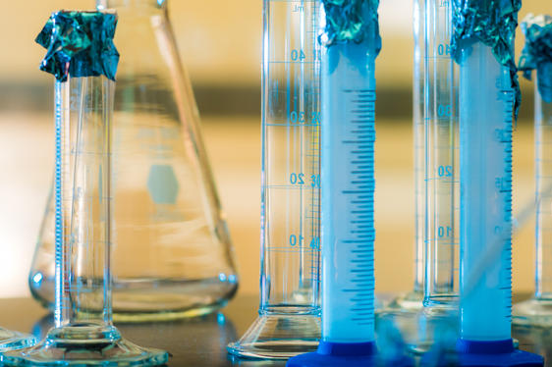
Q1. Which is nearer to the camera, would you say: the crumpled foil cover @ 487,25 or the erlenmeyer flask @ 153,159?
(A) the crumpled foil cover
(B) the erlenmeyer flask
A1. A

Q2. Hey, how wide's the blue liquid column @ 348,192?
A2. 2.0 centimetres.

Q3. Estimate how far from the lens the tall graduated cylinder @ 290,121 is.
(A) 64.6 centimetres
(B) 138.2 centimetres
(C) 94.5 centimetres
A3. A

Q4. What's the depth to the blue liquid column @ 348,192?
(A) 59.8 centimetres
(B) 32.1 centimetres
A4. A

